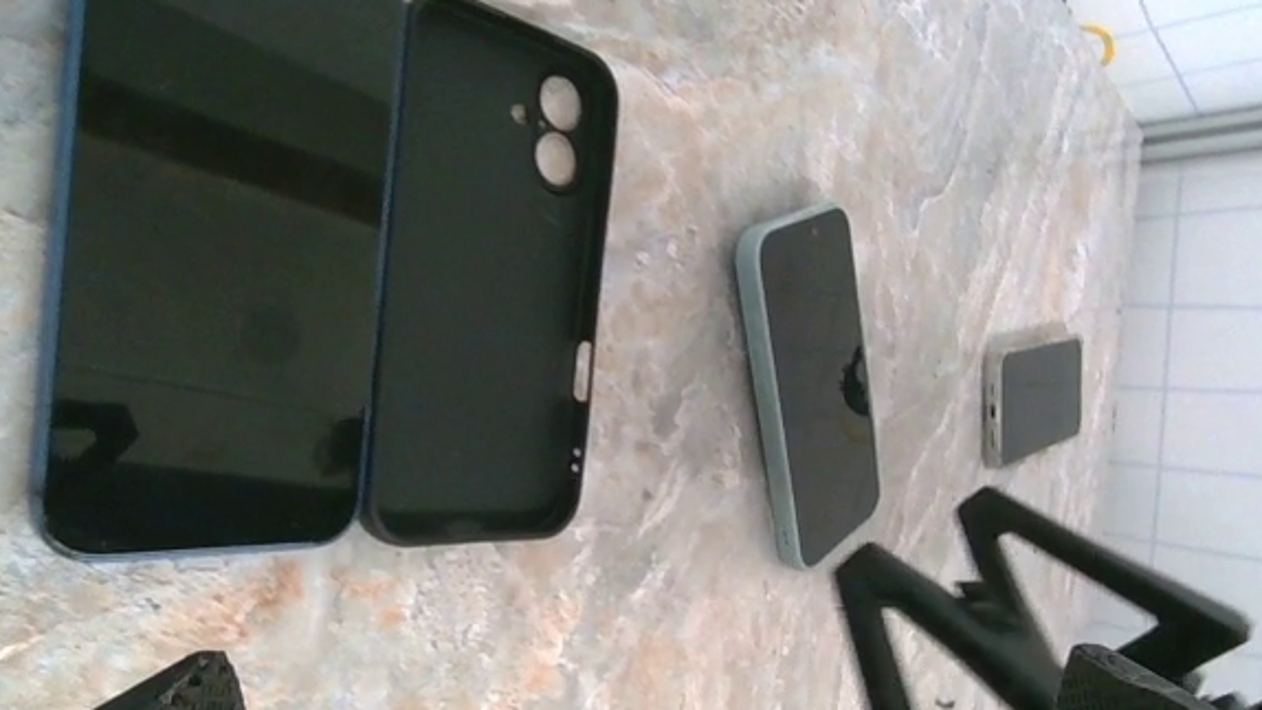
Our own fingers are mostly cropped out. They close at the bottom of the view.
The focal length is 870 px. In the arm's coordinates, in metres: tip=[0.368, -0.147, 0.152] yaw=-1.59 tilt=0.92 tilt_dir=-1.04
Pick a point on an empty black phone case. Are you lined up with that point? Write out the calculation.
Empty black phone case: pixel (484, 264)
Spot straight below the gripper: (175, 529)
Gap right in the picture ≈ 0.087 m
Gap up in the picture ≈ 0.064 m
Picture right, in the arm's axes = (cos(yaw), sin(yaw)) = (cos(-1.59), sin(-1.59)) = (-0.019, -1.000)
Picture up, in the arm's axes = (-sin(yaw), cos(yaw)) = (1.000, -0.019)
Move = gap right × picture right + gap up × picture up = 0.087 × (-0.019, -1.000) + 0.064 × (1.000, -0.019) = (0.062, -0.088) m
Goal = tip + move = (0.368, -0.147) + (0.062, -0.088) = (0.430, -0.235) m
Distance to move = √(0.062² + (-0.088)²) = 0.108 m
Lined up (within 0.02 m)? 0.108 ≥ 0.02, so no
